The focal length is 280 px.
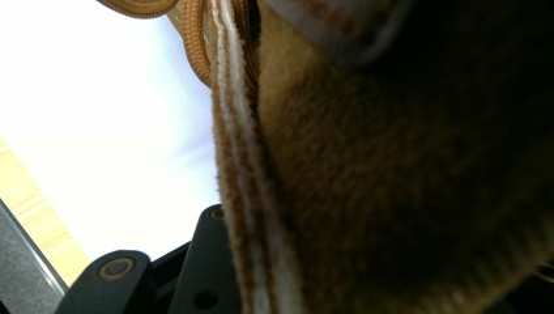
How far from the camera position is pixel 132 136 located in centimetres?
17.4

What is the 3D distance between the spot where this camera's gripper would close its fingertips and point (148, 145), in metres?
0.11

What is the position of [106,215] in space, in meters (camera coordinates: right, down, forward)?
(-0.113, 0.038, 0.187)

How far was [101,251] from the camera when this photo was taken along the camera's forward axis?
0.19 metres

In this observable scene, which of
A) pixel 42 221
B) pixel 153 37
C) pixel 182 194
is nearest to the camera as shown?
pixel 153 37

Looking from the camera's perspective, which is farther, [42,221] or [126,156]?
[42,221]

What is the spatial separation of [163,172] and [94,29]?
0.09 meters

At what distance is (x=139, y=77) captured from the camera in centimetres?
16.6

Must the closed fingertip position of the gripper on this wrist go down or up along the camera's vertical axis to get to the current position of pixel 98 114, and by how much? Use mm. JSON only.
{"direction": "up", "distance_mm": 33}

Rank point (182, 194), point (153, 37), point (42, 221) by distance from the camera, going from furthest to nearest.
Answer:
1. point (42, 221)
2. point (182, 194)
3. point (153, 37)

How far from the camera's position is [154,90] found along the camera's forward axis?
16.8 cm

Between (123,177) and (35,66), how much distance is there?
80 millimetres

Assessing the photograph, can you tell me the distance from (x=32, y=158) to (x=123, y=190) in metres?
0.06

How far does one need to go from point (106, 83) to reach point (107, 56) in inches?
0.59

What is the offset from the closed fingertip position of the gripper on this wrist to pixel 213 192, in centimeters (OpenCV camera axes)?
(-5.1, 1.6, 7.0)

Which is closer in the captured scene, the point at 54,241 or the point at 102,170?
the point at 102,170

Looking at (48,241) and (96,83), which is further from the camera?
(48,241)

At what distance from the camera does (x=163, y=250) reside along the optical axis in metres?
0.19

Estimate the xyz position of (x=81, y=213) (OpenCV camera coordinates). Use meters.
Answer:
(-0.130, 0.038, 0.187)

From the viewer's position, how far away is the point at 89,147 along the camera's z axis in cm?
17.6

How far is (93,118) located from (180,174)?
62 millimetres

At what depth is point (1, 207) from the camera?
207 millimetres

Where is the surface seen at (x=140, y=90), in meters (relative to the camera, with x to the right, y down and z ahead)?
(-0.081, -0.039, 0.168)

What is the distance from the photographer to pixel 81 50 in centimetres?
16.2

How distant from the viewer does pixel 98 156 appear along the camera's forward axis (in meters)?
0.18

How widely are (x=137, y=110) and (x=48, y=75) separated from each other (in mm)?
54
